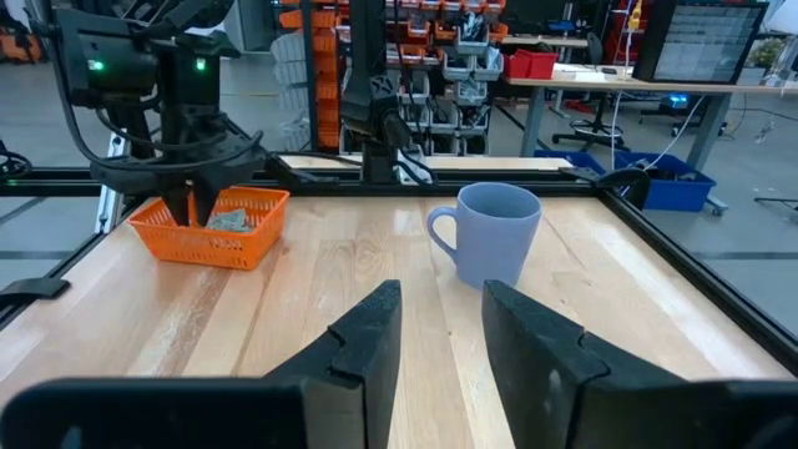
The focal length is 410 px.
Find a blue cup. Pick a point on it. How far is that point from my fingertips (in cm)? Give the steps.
Where the fingertips would meet: at (440, 296), depth ≈ 10.9 cm
Blue cup: at (496, 238), depth ≈ 40.5 cm
Ahead = object depth - fingertip depth = 40.5 - 10.9 = 29.6 cm
Right of the fingertips ≈ 8.5 cm
Down from the fingertips ≈ -0.7 cm
Distance = √(ahead² + right² + down²) = √(29.6² + 8.5² + (-0.7)²) = 30.8 cm
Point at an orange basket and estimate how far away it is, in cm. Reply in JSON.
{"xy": [178, 243], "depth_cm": 44.6}
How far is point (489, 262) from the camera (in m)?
0.42
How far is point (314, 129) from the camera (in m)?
2.56
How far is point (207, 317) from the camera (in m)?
0.40
